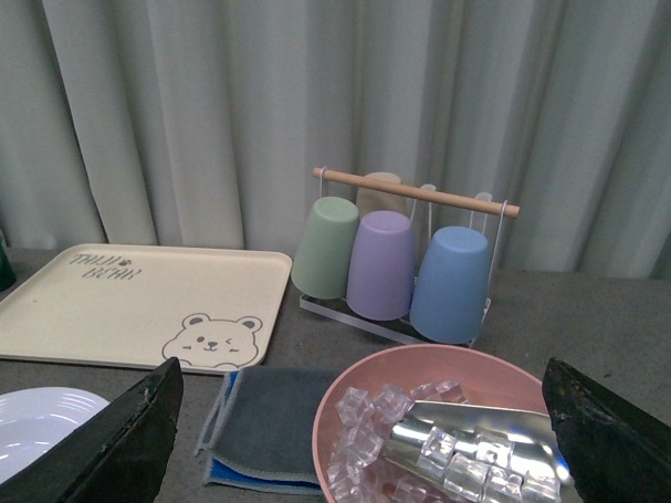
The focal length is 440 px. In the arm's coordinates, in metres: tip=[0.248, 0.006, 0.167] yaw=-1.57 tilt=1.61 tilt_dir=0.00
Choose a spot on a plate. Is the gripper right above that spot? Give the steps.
Plate: pixel (11, 428)
Going straight down, the gripper lands: below the image
Gap right in the image ≈ -0.304 m
Gap up in the image ≈ 0.216 m
Image right, in the arm's axes = (cos(yaw), sin(yaw)) = (cos(-1.57), sin(-1.57)) = (0.001, -1.000)
Image up, in the arm's axes = (-sin(yaw), cos(yaw)) = (1.000, 0.001)
Move = gap right × image right + gap up × image up = -0.304 × (0.001, -1.000) + 0.216 × (1.000, 0.001) = (0.216, 0.304) m
New position = tip + move = (0.248, 0.006) + (0.216, 0.304) = (0.464, 0.310) m
Distance to move = √(0.216² + 0.304²) = 0.373 m
Lined up (within 0.02 m)? 0.373 ≥ 0.02, so no
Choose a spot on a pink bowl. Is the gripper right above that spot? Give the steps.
Pink bowl: pixel (490, 380)
Going straight down, the gripper lands: below the image
Gap right in the image ≈ 0.136 m
Gap up in the image ≈ 0.215 m
Image right, in the arm's axes = (cos(yaw), sin(yaw)) = (cos(-1.57), sin(-1.57)) = (0.001, -1.000)
Image up, in the arm's axes = (-sin(yaw), cos(yaw)) = (1.000, 0.001)
Move = gap right × image right + gap up × image up = 0.136 × (0.001, -1.000) + 0.215 × (1.000, 0.001) = (0.215, -0.136) m
New position = tip + move = (0.248, 0.006) + (0.215, -0.136) = (0.463, -0.130) m
Distance to move = √(0.215² + (-0.136)²) = 0.254 m
Lined up (within 0.02 m)? 0.254 ≥ 0.02, so no
